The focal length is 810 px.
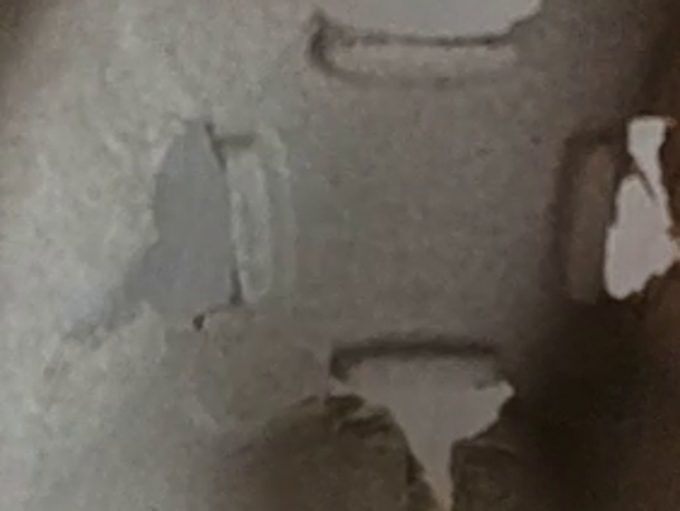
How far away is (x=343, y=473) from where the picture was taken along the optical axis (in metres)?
0.088

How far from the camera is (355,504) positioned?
0.086 m

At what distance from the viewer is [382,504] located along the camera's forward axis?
8.6cm

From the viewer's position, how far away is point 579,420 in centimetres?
8.7
